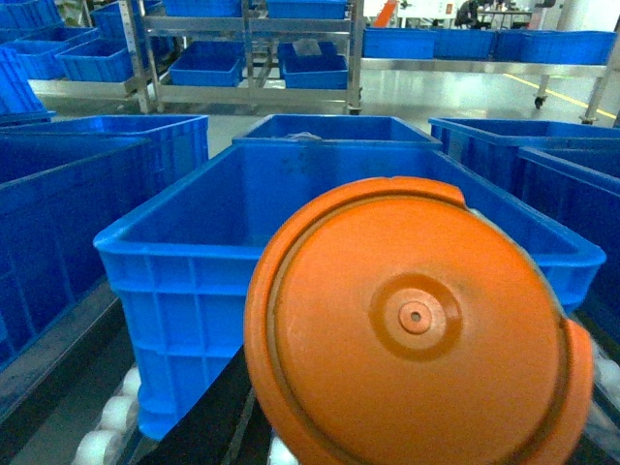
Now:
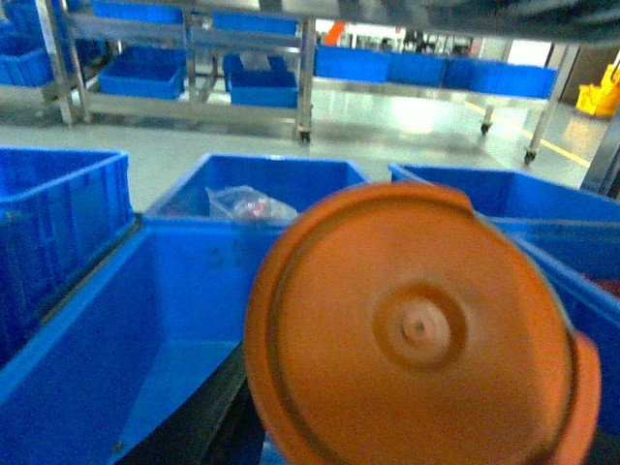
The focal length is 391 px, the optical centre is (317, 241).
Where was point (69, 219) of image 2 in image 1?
[171, 158]
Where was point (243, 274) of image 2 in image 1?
[306, 180]
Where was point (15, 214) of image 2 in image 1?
[146, 139]
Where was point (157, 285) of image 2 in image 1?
[244, 186]
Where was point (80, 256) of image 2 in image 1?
hidden
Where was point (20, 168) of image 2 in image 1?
[126, 132]
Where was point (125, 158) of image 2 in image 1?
[206, 119]
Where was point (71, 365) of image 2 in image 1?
[206, 198]
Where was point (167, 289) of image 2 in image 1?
[251, 190]
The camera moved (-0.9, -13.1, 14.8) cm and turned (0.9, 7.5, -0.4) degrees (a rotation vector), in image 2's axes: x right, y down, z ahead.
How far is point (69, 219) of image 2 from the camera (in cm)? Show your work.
Match in image 1: (171, 158)
Lens distortion: small
Corrected for the turn = (171, 158) rotated by (-0.9, -7.5, 0.4) degrees = (111, 158)
Shift in y = 158 - 219 = -61 px
Pixels from centre = 158 - 241 = -83 px
Depth = (focal length × move down - pixels from centre × move ahead) / shift = (391 × (-13.1) - (-83) × 14.8) / (-61) = (-5122.1 - (-1228.4)) / (-61) = -3893.7 / (-61) = 63.8 cm
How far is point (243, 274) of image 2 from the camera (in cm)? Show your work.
Match in image 1: (306, 180)
Lens distortion: small
Corrected for the turn = (306, 180) rotated by (-0.9, -7.5, 0.4) degrees = (255, 185)
Shift in y = 185 - 274 = -89 px
Pixels from centre = 185 - 241 = -56 px
Depth = (focal length × move down - pixels from centre × move ahead) / shift = (391 × (-13.1) - (-56) × 14.8) / (-89) = (-5122.1 - (-828.8)) / (-89) = -4293.3 / (-89) = 48.2 cm
